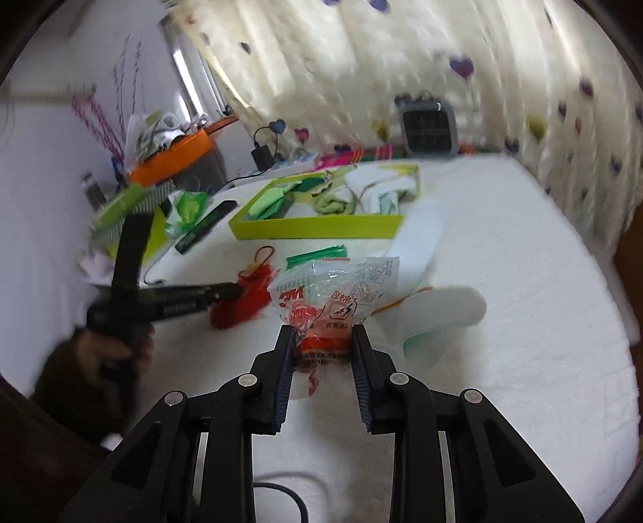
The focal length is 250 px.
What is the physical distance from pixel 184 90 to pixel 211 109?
0.138m

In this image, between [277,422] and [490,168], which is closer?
[277,422]

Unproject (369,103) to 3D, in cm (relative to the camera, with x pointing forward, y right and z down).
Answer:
(50.8, 12.4, -41.6)

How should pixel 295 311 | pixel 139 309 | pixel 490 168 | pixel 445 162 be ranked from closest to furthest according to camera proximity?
pixel 295 311, pixel 139 309, pixel 490 168, pixel 445 162

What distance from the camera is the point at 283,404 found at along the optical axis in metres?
0.075

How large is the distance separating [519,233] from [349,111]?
510mm

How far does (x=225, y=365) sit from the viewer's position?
0.696 ft

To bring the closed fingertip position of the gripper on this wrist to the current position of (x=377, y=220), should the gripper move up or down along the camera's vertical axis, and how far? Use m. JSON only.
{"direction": "up", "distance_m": 0.090}

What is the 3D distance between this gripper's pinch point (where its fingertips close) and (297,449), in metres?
0.090

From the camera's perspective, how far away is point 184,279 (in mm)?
360

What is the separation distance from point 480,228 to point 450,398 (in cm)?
25.0

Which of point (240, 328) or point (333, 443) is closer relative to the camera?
point (333, 443)

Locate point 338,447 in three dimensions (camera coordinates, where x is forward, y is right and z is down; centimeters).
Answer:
(13.3, 1.2, 11.8)

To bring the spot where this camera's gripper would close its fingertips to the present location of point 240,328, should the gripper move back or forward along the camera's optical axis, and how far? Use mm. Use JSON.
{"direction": "forward", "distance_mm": 115}

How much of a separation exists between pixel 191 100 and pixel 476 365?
3.174ft

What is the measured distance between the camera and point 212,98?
672 mm

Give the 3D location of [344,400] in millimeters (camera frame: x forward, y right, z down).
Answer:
(160, 18, 93)

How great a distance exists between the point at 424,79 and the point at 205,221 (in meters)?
0.601

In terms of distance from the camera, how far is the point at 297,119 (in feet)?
1.953

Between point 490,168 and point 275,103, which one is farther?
point 275,103

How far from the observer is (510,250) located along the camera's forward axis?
20.7 cm

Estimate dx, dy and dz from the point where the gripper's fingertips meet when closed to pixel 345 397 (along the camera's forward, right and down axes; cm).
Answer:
(3.2, 1.7, 5.5)

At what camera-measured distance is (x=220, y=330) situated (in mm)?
251

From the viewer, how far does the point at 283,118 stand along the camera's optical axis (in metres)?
0.583

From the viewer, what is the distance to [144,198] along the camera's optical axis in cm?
48.1

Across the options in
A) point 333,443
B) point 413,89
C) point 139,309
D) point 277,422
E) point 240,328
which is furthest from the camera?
point 413,89

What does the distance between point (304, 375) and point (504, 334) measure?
0.160 meters
